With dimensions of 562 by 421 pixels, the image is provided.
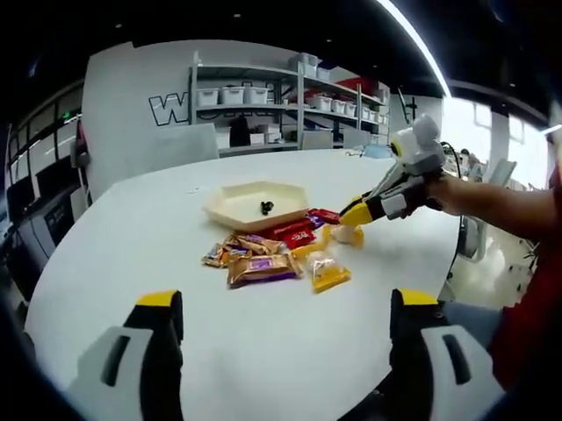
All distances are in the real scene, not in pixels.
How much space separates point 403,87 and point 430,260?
584.3 cm

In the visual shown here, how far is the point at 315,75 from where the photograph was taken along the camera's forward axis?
229.1 cm

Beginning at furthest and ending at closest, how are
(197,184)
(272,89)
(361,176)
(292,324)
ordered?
(272,89) > (361,176) > (197,184) > (292,324)

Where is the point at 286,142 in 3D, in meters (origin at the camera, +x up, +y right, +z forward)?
(1.030, 0.019, 2.620)

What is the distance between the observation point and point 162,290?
178 millimetres

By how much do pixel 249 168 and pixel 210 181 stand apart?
22.3cm

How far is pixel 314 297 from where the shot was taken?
0.610 feet

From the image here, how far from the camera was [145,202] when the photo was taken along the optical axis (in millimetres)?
450

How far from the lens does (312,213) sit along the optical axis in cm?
35.2

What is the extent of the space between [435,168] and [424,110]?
5.656 m

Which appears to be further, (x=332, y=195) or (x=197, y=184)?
(x=197, y=184)

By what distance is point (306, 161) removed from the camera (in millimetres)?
942

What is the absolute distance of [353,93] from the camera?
292.3 cm

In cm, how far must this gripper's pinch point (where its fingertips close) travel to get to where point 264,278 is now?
9.6

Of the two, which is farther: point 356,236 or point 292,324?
point 356,236

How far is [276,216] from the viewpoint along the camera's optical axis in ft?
0.956

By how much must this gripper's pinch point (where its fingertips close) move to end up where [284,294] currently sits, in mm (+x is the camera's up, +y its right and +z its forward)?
(-41, 2, 68)

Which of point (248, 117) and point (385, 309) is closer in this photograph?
point (385, 309)

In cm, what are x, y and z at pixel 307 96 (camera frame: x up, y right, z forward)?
(208.0, 40.2, 284.3)

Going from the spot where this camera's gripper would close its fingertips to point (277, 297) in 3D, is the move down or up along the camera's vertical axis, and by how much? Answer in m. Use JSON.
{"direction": "down", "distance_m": 0.043}

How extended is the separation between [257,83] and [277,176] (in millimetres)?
2629

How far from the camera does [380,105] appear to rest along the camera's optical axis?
11.840 feet

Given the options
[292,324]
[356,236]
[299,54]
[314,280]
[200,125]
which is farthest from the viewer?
[299,54]

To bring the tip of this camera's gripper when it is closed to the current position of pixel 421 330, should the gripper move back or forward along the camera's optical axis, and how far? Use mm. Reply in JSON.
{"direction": "back", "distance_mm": 72}

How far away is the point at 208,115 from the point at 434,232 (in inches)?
109.84

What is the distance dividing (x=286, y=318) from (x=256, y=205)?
0.275m

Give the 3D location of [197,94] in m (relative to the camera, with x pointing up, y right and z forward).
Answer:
(1.371, -1.029, 1.658)
